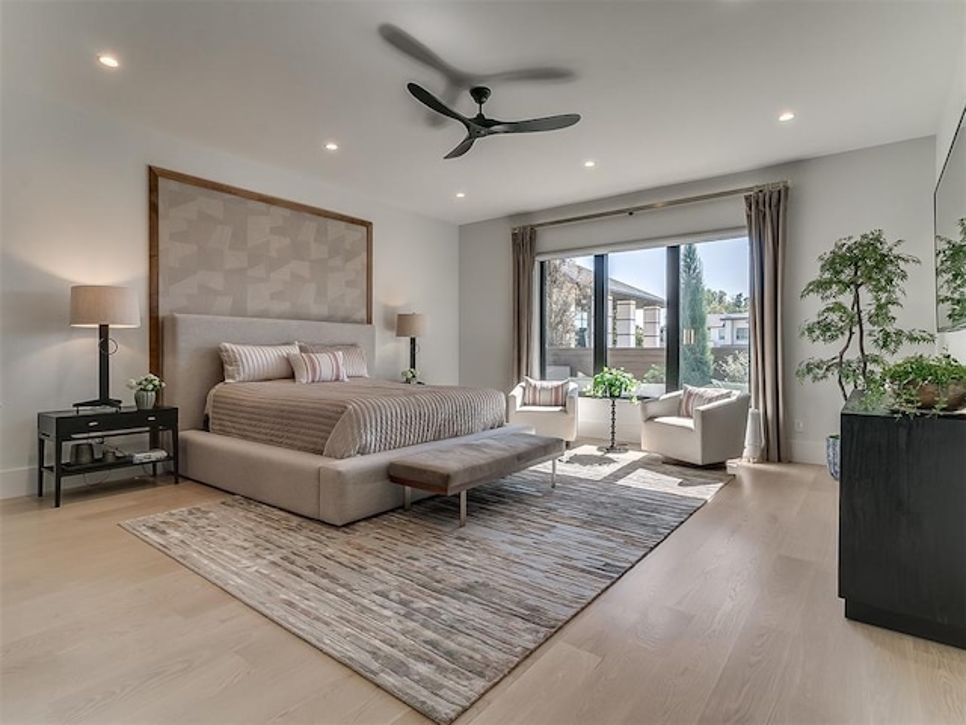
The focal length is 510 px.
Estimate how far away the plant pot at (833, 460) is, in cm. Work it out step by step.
Edge pixels: (834, 434), (833, 480)
Physical size ≈ 35.1 cm
Apparent size = sqrt((834 - 833)^2 + (480 - 434)^2) = 46 px
Depth = focal length * physical size / apparent size = 510 * 35.1 / 46 = 389.2 cm
